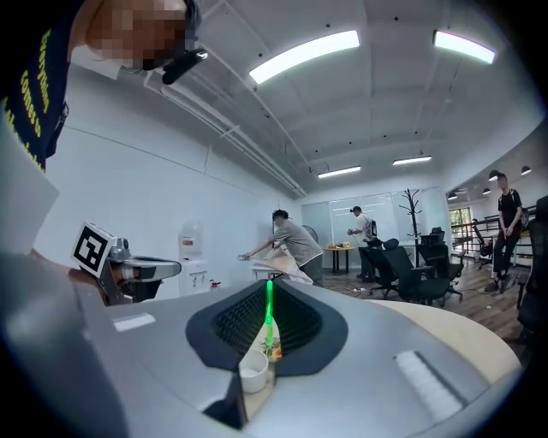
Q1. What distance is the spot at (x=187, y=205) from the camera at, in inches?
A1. I'd estimate 63.2 in.

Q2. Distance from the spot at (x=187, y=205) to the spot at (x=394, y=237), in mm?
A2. About 5431 mm apart.

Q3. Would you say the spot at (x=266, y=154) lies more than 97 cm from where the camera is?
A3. yes

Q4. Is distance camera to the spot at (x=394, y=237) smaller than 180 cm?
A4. no

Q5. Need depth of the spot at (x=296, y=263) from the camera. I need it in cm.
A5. I'd say 162.1 cm.

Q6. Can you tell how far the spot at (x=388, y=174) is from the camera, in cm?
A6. Maybe 349.3 cm.

